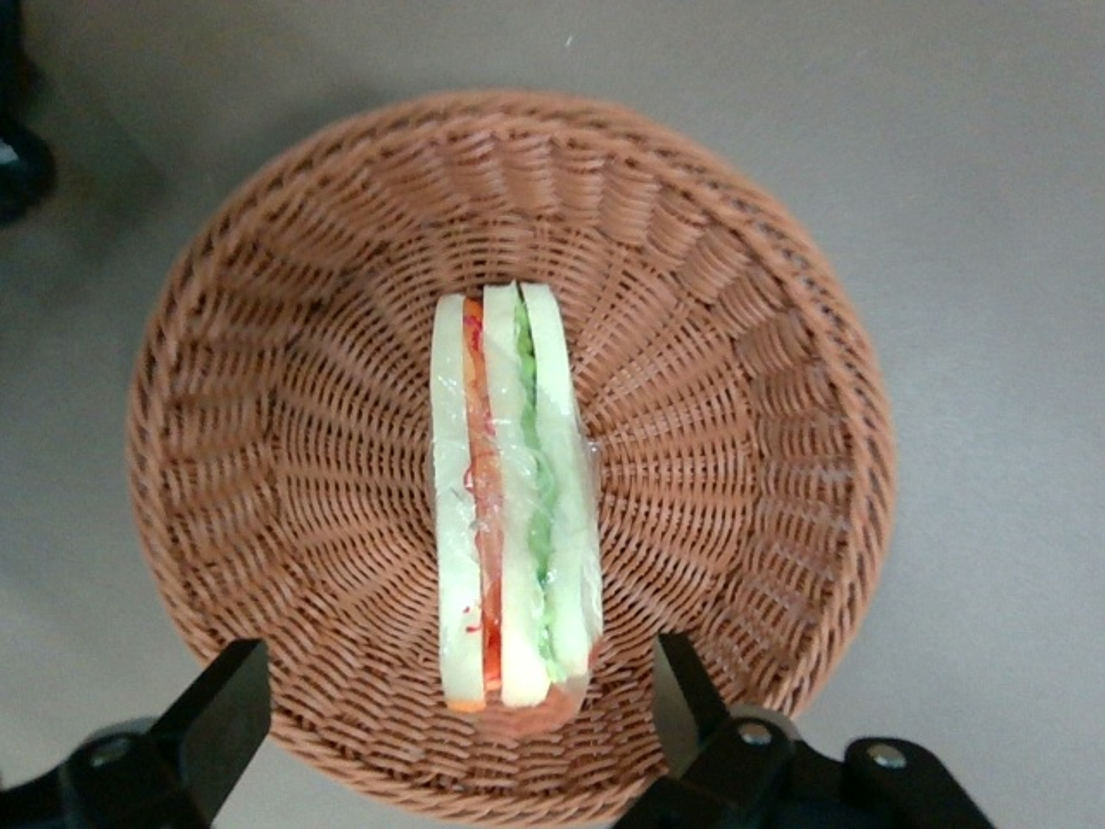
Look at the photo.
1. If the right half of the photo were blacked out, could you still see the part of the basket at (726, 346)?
no
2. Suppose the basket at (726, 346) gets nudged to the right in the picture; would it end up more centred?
no
